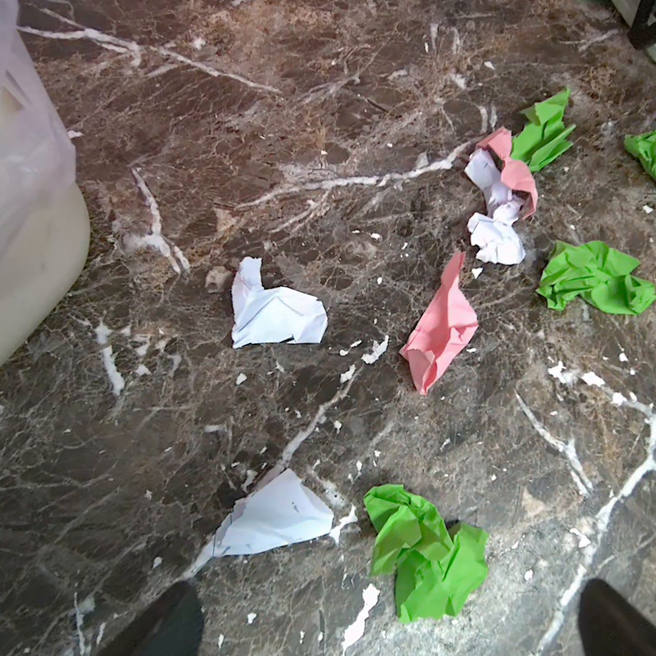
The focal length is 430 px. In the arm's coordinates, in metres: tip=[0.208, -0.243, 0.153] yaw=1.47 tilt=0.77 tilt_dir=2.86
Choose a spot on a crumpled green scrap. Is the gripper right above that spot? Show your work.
Crumpled green scrap: pixel (425, 552)
Spot straight below the gripper: (335, 542)
Gap right in the picture ≈ 0.041 m
Gap up in the picture ≈ -0.003 m
Picture right, in the arm's axes = (cos(yaw), sin(yaw)) = (cos(1.47), sin(1.47)) = (0.101, 0.995)
Picture up, in the arm's axes = (-sin(yaw), cos(yaw)) = (-0.995, 0.101)
Move = gap right × picture right + gap up × picture up = 0.041 × (0.101, 0.995) + (-0.003) × (-0.995, 0.101) = (0.007, 0.040) m
Goal = tip + move = (0.208, -0.243) + (0.007, 0.040) = (0.215, -0.203) m
Length of the move = √(0.007² + 0.040²) = 0.041 m
Lined up (within 0.02 m)? 0.041 ≥ 0.02, so no
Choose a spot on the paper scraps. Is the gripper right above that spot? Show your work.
Paper scraps: pixel (438, 322)
Spot straight below the gripper: (335, 542)
Gap right in the picture ≈ 0.057 m
Gap up in the picture ≈ 0.115 m
Picture right, in the arm's axes = (cos(yaw), sin(yaw)) = (cos(1.47), sin(1.47)) = (0.101, 0.995)
Picture up, in the arm's axes = (-sin(yaw), cos(yaw)) = (-0.995, 0.101)
Move = gap right × picture right + gap up × picture up = 0.057 × (0.101, 0.995) + 0.115 × (-0.995, 0.101) = (-0.109, 0.068) m
Goal = tip + move = (0.208, -0.243) + (-0.109, 0.068) = (0.099, -0.175) m
Length of the move = √((-0.109)² + 0.068²) = 0.128 m
Lined up (within 0.02 m)? 0.128 ≥ 0.02, so no
